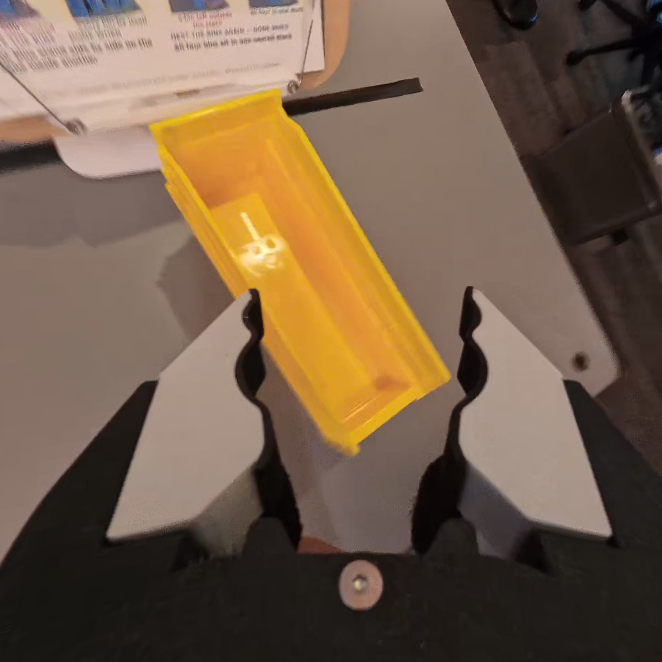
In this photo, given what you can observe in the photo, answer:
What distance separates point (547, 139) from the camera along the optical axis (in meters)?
1.517

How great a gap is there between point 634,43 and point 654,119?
2.386 feet

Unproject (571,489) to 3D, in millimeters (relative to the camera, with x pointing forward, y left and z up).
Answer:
(62, -44, -29)

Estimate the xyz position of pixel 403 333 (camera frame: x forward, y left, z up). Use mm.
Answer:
(323, -69, -3)

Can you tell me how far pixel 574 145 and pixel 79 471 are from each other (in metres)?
1.742

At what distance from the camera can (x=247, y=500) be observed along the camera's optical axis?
2.75 inches

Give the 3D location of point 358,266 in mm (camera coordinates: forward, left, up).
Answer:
(325, -29, 57)

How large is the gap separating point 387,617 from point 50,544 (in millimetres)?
53

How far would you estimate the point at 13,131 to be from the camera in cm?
30.7

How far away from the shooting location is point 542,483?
6.3cm

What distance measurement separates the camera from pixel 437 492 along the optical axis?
0.475 metres

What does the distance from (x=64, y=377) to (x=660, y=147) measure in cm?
173.1

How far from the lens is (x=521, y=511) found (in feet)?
0.195

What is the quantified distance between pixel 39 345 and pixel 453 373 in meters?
0.483

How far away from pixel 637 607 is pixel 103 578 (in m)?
0.076

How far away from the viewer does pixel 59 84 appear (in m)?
0.295

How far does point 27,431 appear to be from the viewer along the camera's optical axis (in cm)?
38.4

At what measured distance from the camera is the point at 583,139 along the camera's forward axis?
1.270m
